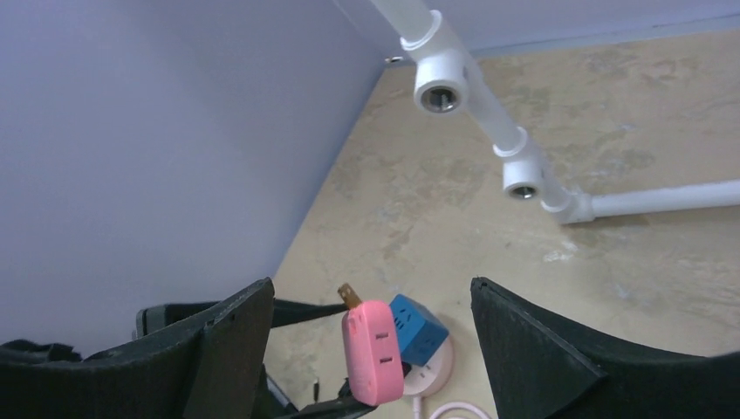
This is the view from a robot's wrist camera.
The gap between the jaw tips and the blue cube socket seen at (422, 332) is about 32.2 cm.
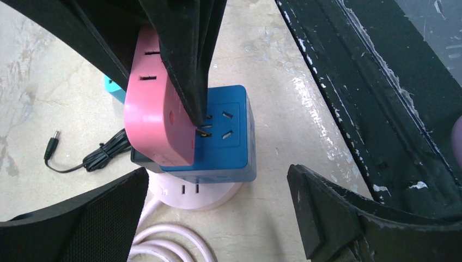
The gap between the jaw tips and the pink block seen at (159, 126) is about 6.7 cm.
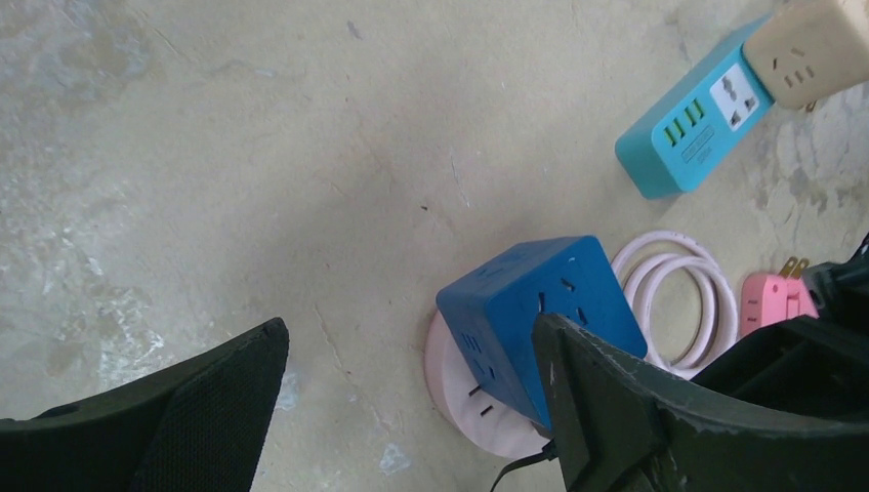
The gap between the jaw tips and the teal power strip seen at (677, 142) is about 21.5 cm.
